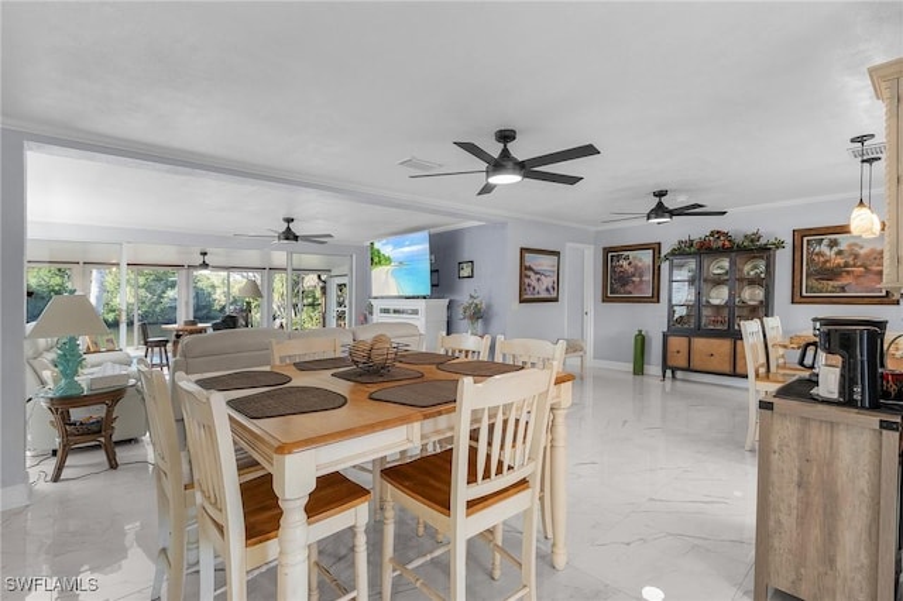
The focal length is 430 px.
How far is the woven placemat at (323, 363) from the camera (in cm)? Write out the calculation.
Endpoints: (294, 367), (350, 361)
Real span ≈ 30.4 cm
Span in the image = sqrt((350 - 294)^2 + (367 - 361)^2) = 56 px
Distance from the camera = focal length * real span / span in the image = 430 * 30.4 / 56 = 233.4 cm
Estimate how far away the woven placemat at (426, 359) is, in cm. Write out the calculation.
Endpoints: (396, 358), (456, 358)
Real span ≈ 35.7 cm
Span in the image = 456 - 396 = 60 px
Distance from the camera = focal length * real span / span in the image = 430 * 35.7 / 60 = 255.9 cm
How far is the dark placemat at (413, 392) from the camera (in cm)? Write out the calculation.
Endpoints: (368, 397), (457, 390)
Real span ≈ 34.6 cm
Span in the image = sqrt((457 - 368)^2 + (397 - 390)^2) = 89 px
Distance from the camera = focal length * real span / span in the image = 430 * 34.6 / 89 = 167.2 cm
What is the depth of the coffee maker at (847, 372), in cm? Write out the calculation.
Endpoints: (848, 325), (849, 405)
Real span ≈ 29.4 cm
Span in the image = sqrt((849 - 848)^2 + (405 - 325)^2) = 80 px
Distance from the camera = focal length * real span / span in the image = 430 * 29.4 / 80 = 158.0 cm
